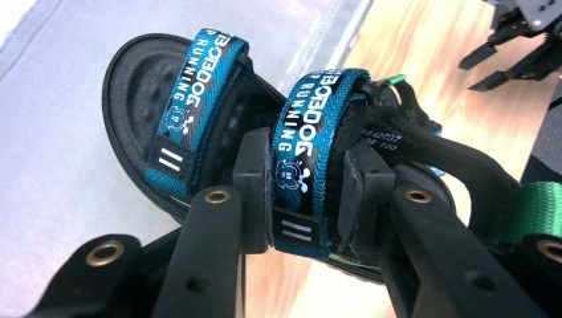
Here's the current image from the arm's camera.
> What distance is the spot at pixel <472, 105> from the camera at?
Depth: 42.2 centimetres.
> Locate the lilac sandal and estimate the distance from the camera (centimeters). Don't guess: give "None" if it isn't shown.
None
